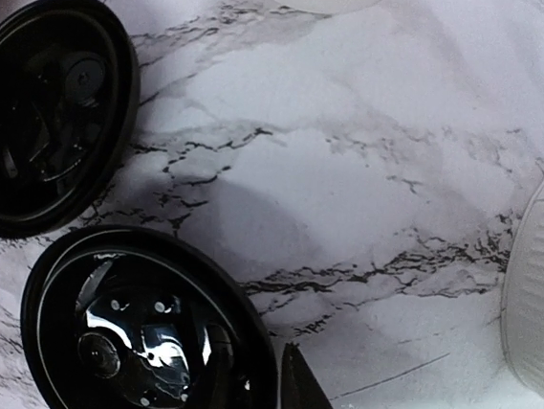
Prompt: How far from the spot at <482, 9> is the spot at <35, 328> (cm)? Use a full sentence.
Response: The spot at <35, 328> and the spot at <482, 9> sit about 20.6 cm from each other.

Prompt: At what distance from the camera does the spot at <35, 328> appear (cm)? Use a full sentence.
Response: The spot at <35, 328> appears at a camera distance of 8.6 cm.

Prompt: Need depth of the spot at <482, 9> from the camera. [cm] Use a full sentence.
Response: Seen from the camera, the spot at <482, 9> lies at a depth of 10.0 cm.

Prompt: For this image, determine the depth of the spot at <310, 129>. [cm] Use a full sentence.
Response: From the lens, the spot at <310, 129> is about 10.3 cm away.

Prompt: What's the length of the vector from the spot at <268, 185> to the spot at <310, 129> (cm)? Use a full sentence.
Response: The spot at <268, 185> and the spot at <310, 129> are 2.2 cm apart.

